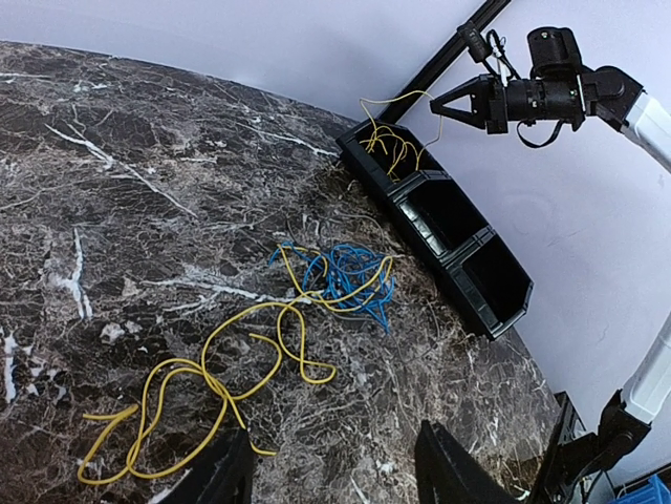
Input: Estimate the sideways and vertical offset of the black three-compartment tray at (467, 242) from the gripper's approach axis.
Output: 189 mm to the right; 90 mm down
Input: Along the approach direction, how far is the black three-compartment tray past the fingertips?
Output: Approx. 377 mm
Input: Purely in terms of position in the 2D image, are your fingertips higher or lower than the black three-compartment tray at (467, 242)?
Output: Lower
